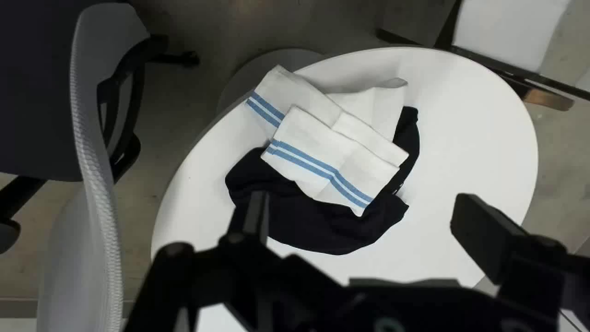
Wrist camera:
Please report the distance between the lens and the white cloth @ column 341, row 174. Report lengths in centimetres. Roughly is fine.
Maybe 58 centimetres.
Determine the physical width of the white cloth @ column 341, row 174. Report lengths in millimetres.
I'd say 126 millimetres.
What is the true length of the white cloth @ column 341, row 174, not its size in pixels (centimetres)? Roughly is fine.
Roughly 20 centimetres at its longest.
